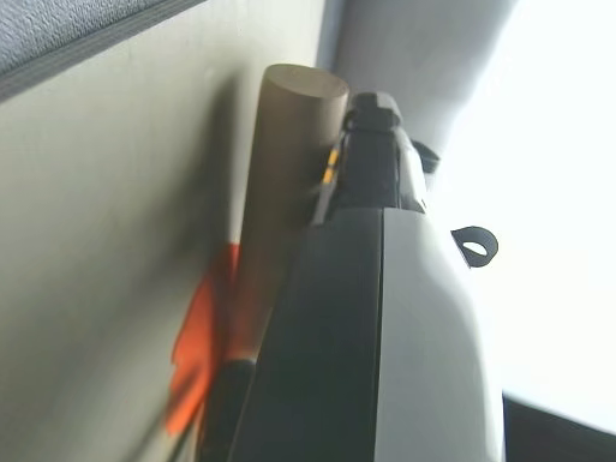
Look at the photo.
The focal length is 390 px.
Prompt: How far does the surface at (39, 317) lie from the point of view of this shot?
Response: The surface at (39, 317) has a depth from the camera of 2.8 inches.

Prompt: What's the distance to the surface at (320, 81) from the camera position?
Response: The range from the camera to the surface at (320, 81) is 4.4 inches.

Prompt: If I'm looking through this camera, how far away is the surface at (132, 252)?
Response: The distance between the lens and the surface at (132, 252) is 3.7 inches.

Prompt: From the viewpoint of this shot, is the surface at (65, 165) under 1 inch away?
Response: Nope

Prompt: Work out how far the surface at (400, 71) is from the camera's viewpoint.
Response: The surface at (400, 71) appears at a camera distance of 11.1 inches.

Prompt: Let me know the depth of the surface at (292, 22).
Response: The distance from the camera to the surface at (292, 22) comes out to 6.0 inches.

